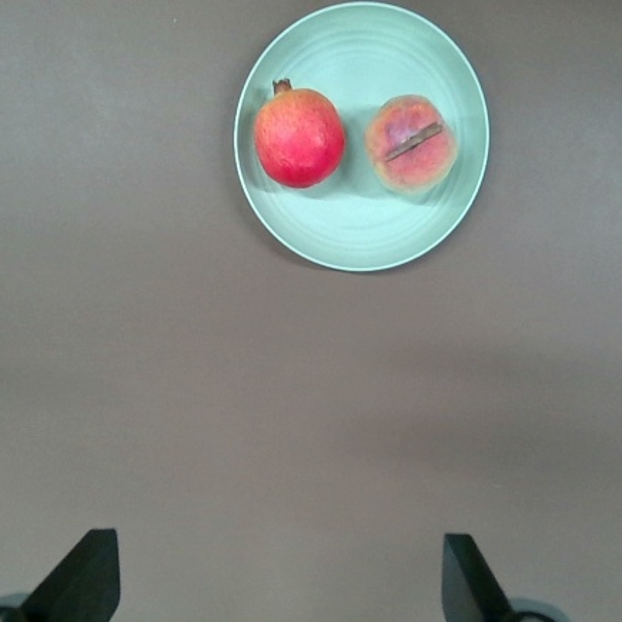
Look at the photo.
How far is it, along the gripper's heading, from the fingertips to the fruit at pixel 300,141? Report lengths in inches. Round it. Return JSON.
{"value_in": 12}
